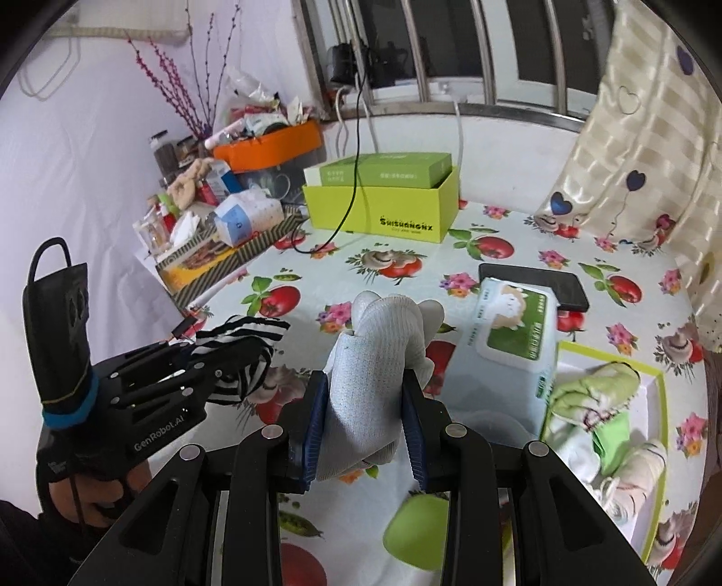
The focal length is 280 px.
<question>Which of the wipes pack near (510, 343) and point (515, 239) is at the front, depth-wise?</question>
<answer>wipes pack near (510, 343)</answer>
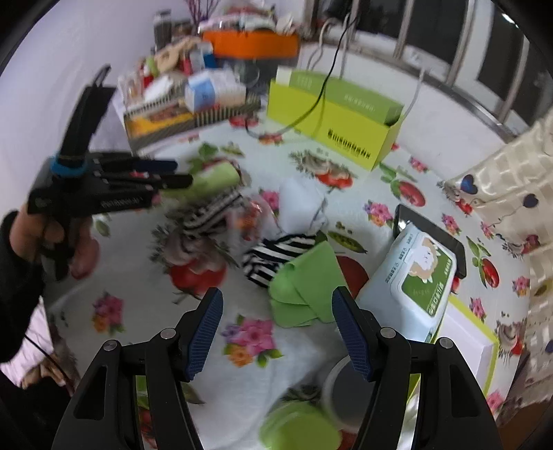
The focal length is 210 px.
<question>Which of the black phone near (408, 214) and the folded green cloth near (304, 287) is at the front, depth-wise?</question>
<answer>folded green cloth</answer>
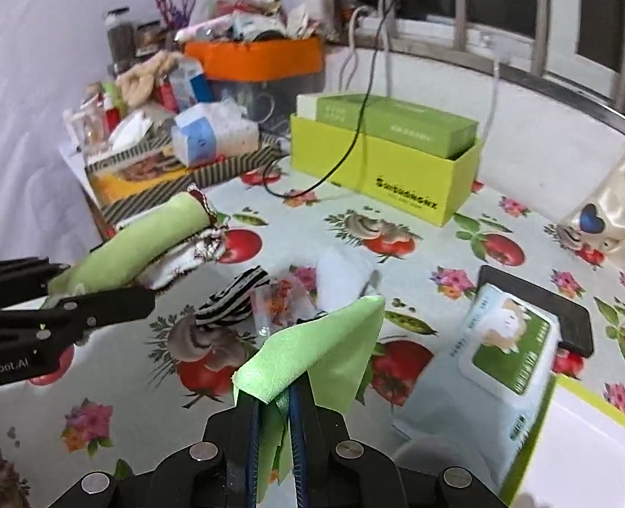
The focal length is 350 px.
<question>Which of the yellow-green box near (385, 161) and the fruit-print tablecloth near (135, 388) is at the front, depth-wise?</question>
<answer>fruit-print tablecloth</answer>
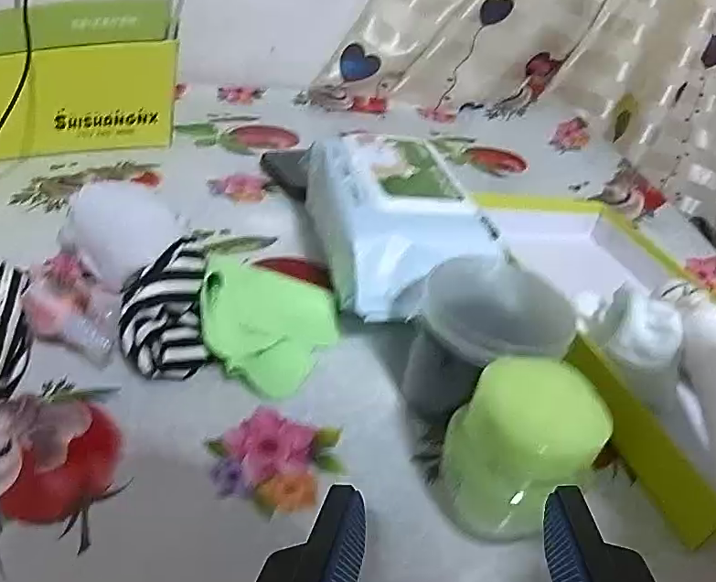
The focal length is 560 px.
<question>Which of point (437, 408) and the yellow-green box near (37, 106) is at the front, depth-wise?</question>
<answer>point (437, 408)</answer>
